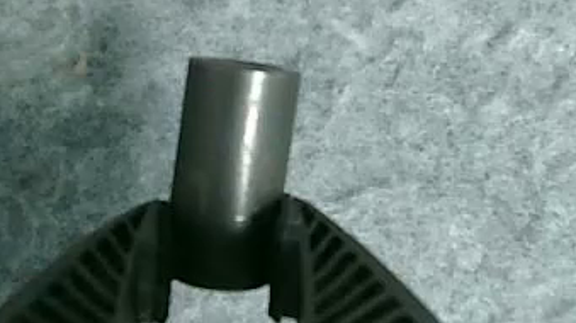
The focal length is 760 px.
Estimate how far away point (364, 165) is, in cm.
18.5
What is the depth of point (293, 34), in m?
0.194
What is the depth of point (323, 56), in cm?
19.3
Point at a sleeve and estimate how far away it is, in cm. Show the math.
Position in the image: (240, 138)
Opposite edges: (213, 287), (245, 62)
Size in the image = sqrt((245 - 213)^2 + (287 - 62)^2) = 227 px
True size: about 3.7 cm
Depth = focal length * true size / size in the image = 760 * 3.7 / 227 = 12.4 cm
